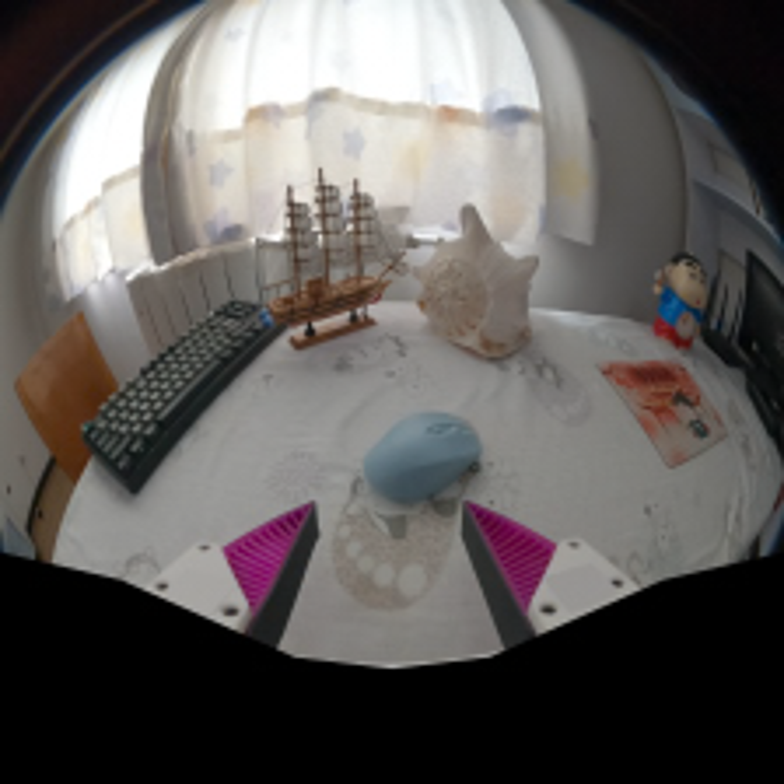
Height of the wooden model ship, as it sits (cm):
19.2
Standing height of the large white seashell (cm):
15.3
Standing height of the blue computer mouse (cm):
3.4
